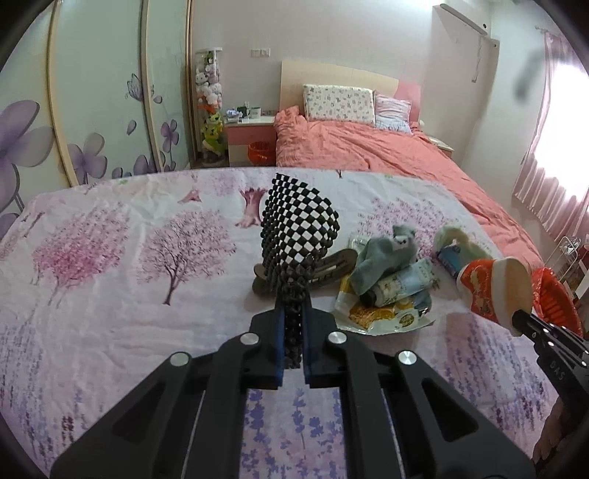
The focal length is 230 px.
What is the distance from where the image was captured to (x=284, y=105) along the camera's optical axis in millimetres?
1849

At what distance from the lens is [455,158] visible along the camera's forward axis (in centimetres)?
243.0

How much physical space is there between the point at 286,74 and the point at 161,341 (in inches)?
86.70

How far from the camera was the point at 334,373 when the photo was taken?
64mm

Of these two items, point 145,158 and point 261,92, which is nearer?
point 145,158

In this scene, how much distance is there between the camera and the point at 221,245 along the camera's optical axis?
0.256m

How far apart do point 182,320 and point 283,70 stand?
2185 mm

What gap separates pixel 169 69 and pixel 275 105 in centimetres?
108.9

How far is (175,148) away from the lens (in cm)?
163.0

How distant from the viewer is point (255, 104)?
1.897 meters

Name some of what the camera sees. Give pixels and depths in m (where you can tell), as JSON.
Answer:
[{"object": "black mesh mat", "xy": [300, 236]}, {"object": "table", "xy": [110, 295], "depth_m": 0.185}, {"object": "brown hair clip", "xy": [331, 265], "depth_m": 0.224}]

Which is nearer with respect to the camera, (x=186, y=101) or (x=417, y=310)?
(x=417, y=310)

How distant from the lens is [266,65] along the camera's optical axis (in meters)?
1.643

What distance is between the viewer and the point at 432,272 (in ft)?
0.765

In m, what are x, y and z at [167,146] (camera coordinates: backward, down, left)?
(-1.468, -0.736, 0.984)

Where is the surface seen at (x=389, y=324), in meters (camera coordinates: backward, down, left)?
(-0.184, 0.076, -0.088)

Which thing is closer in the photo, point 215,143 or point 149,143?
point 149,143

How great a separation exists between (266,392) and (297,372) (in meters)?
0.030
